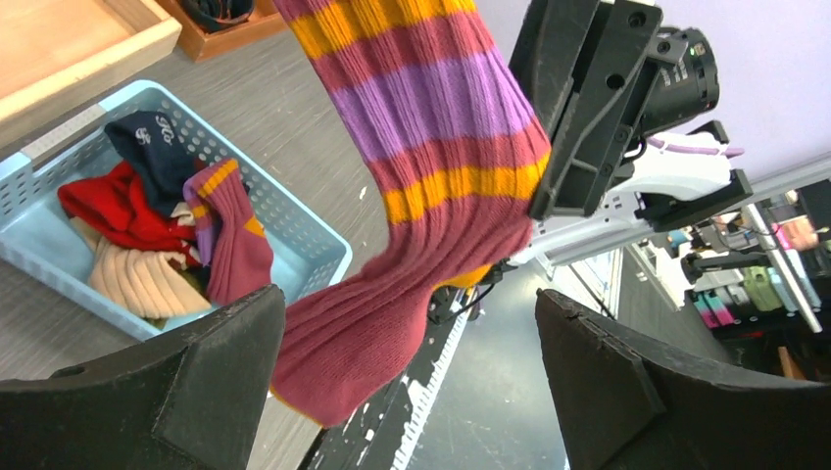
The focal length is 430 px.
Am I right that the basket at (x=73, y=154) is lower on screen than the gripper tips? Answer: no
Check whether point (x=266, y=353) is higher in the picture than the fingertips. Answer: no
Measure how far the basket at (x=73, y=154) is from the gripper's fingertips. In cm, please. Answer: 42.1
